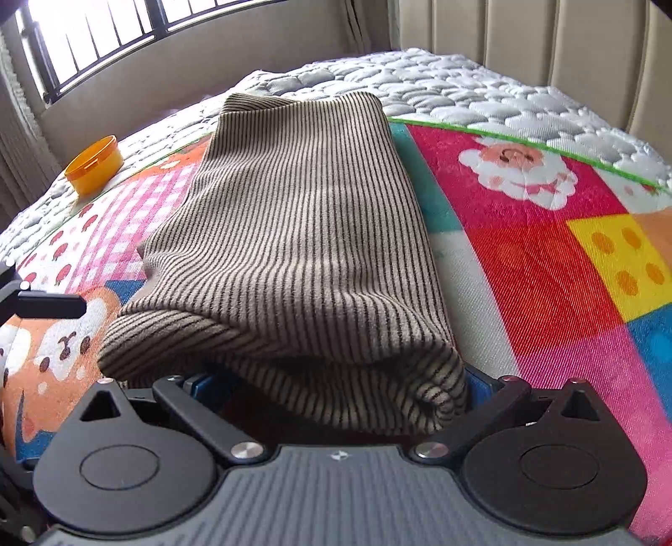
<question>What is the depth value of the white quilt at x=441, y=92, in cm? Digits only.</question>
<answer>41.5</answer>
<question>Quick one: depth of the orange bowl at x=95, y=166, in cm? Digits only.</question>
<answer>38.8</answer>
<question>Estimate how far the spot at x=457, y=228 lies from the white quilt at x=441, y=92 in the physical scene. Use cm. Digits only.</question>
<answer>34.6</answer>
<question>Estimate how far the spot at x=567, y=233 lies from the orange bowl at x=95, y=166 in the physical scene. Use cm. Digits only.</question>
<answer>64.6</answer>
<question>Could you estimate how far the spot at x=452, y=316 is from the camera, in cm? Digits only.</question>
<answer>16.8</answer>
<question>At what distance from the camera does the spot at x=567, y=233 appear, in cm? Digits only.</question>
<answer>19.5</answer>
